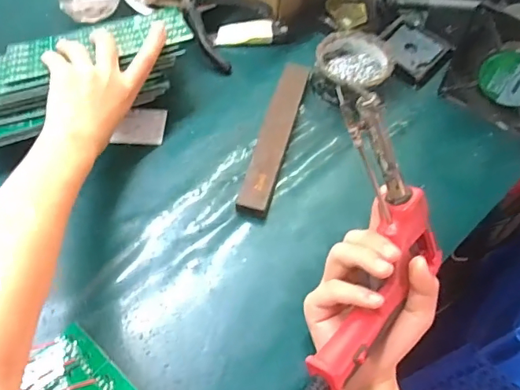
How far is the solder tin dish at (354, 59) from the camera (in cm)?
53.4
